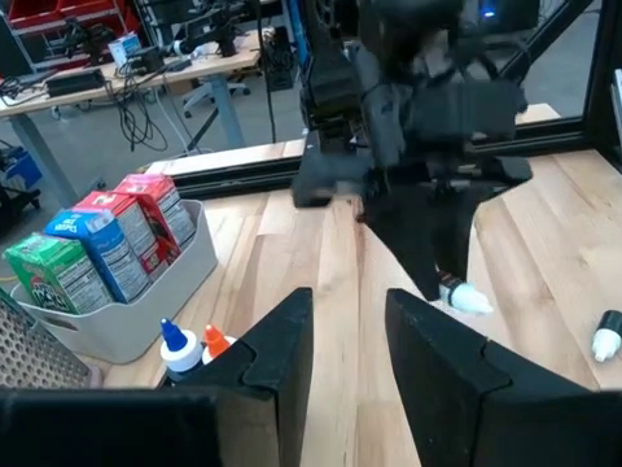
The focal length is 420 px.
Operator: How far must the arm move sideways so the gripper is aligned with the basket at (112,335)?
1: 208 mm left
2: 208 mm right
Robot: 1
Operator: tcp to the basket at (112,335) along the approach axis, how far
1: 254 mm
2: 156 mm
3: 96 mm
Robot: 1
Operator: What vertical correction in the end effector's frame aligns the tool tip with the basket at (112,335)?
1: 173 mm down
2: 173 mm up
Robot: 1
